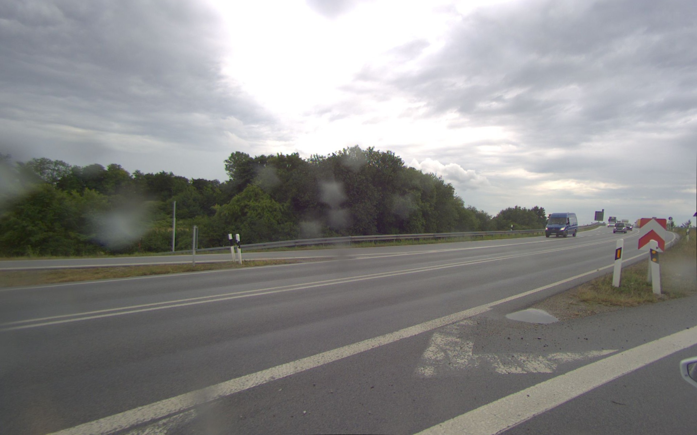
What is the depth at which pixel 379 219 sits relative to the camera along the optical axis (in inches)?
1725

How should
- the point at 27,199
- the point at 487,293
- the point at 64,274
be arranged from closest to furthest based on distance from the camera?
1. the point at 487,293
2. the point at 64,274
3. the point at 27,199

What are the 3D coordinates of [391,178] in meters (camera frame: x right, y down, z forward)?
(4.58, -4.49, 40.09)

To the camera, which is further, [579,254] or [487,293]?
[579,254]

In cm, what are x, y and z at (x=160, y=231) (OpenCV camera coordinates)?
(-1804, 101, 3385)

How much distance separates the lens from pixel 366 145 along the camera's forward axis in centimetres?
4161

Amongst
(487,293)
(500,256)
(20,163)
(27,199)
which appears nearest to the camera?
(487,293)

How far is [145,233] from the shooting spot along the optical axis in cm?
3323

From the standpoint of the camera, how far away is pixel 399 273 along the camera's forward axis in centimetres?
974

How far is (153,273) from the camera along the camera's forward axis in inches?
380

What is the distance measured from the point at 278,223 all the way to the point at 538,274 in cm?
2419

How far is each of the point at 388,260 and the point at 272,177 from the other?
27.1 m

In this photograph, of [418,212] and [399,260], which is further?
[418,212]

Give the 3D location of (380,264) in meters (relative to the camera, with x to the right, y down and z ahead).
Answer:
(0.98, 1.42, 12.04)

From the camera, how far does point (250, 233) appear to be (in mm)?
31054

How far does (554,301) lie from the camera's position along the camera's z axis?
642 centimetres

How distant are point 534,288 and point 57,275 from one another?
11951mm

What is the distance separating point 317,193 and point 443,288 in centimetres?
2709

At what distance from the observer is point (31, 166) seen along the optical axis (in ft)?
233

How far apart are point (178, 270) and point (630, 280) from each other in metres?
11.8

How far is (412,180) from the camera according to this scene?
43488 mm

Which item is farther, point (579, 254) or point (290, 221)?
point (290, 221)

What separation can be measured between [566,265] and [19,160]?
92.5 m
